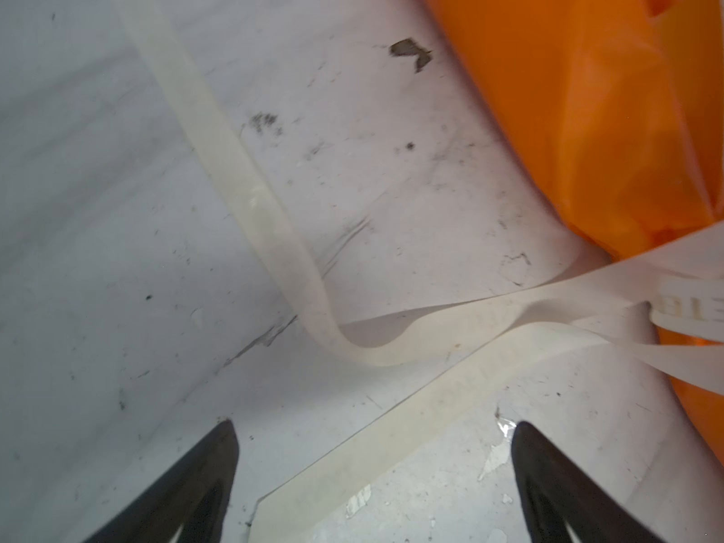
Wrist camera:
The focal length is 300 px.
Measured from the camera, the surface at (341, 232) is 19.8 centimeters away.
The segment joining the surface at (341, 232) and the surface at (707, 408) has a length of 24.7 centimeters.
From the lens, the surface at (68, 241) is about 17.9 centimeters away.
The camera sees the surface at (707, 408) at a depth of 17.6 centimeters.
